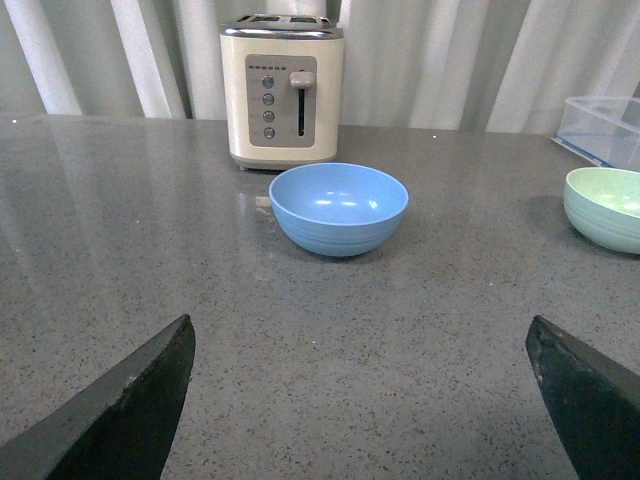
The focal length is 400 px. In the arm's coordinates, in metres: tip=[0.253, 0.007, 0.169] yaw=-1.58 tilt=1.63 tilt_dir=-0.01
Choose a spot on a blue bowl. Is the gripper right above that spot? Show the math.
Blue bowl: pixel (339, 208)
Where the gripper would land: below the image
Gap right in the image: about 0.016 m
Gap up in the image: about 0.335 m
Image right, in the arm's axes = (cos(yaw), sin(yaw)) = (cos(-1.58), sin(-1.58)) = (-0.009, -1.000)
Image up, in the arm's axes = (-sin(yaw), cos(yaw)) = (1.000, -0.009)
Move = gap right * image right + gap up * image up = 0.016 * (-0.009, -1.000) + 0.335 * (1.000, -0.009) = (0.335, -0.019) m
Goal = tip + move = (0.253, 0.007) + (0.335, -0.019) = (0.588, -0.012) m
Distance to move = sqrt(0.335^2 + (-0.019)^2) = 0.336 m
Lined up (within 0.02 m)? 0.336 >= 0.02, so no
